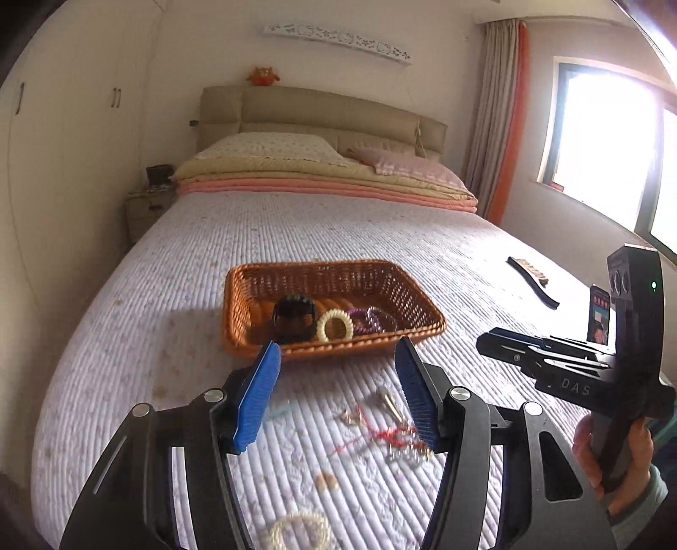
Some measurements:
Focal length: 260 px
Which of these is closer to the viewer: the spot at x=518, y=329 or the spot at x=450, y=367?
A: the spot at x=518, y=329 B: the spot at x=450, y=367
B
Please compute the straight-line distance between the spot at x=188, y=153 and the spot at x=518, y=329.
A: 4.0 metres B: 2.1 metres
B
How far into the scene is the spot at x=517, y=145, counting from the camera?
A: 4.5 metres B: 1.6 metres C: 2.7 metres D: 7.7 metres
B
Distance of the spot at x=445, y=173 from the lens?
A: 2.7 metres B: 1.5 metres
B
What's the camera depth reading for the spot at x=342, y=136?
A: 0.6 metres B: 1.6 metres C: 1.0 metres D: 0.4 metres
B
